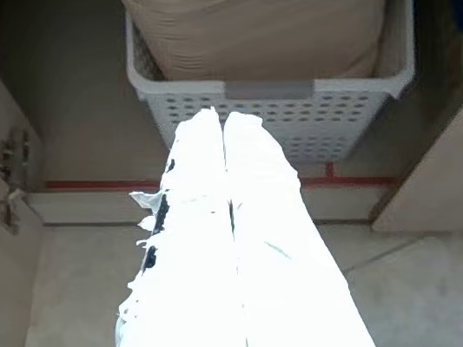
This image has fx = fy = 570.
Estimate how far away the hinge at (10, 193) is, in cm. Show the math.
Physical span ≈ 11.1 cm
Opposite edges: (8, 230), (15, 127)
Span in the image = √((15 - 8)² + (230 - 127)²) = 103 px
Depth = focal length · physical span / span in the image = 570 · 11.1 / 103 = 61.4 cm
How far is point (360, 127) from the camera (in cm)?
58.8
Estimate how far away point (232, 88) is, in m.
0.516
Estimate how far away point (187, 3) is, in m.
0.431
